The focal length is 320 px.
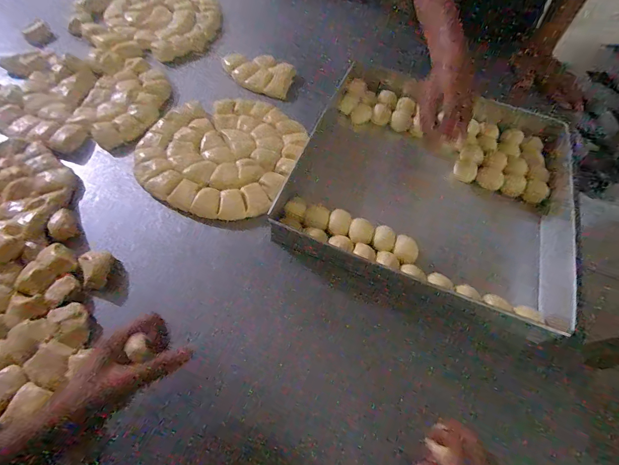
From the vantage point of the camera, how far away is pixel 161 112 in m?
0.605

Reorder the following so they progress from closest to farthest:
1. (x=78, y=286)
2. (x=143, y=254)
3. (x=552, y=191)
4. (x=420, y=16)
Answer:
1. (x=78, y=286)
2. (x=143, y=254)
3. (x=552, y=191)
4. (x=420, y=16)

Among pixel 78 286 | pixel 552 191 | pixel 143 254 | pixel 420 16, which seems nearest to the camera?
pixel 78 286

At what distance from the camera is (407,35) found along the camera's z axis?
0.629 meters

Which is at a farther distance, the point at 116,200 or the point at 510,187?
the point at 510,187

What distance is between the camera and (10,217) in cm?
45.2

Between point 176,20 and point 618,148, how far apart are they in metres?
0.894

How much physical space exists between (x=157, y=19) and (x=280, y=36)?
300 millimetres

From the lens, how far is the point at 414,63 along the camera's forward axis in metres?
0.638

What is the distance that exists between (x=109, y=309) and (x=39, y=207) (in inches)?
7.61

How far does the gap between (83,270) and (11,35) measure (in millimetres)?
889

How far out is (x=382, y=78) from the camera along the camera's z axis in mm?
647

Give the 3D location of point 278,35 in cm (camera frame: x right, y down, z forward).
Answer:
(-6.7, -43.2, 71.0)

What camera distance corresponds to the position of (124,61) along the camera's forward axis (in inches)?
25.79

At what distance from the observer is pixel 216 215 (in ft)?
1.639

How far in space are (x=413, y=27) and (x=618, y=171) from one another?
1.386 feet

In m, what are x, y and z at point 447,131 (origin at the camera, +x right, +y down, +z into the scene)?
(0.263, -0.192, 0.616)

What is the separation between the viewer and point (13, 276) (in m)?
0.423

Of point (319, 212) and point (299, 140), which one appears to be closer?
point (319, 212)

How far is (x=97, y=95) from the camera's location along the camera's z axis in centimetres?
60.2

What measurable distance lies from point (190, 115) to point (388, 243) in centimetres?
41.5

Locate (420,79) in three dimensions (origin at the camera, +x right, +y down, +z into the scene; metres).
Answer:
(0.219, -0.301, 0.640)

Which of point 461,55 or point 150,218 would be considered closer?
point 150,218
